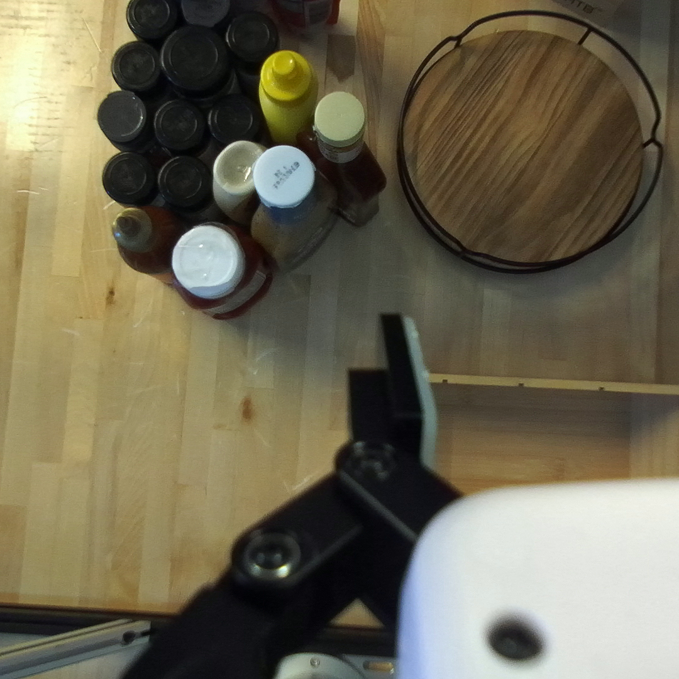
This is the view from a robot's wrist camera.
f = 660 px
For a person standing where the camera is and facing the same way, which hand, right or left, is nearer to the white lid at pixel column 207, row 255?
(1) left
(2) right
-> 1
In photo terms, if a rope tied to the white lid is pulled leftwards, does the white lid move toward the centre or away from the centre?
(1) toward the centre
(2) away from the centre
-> 2
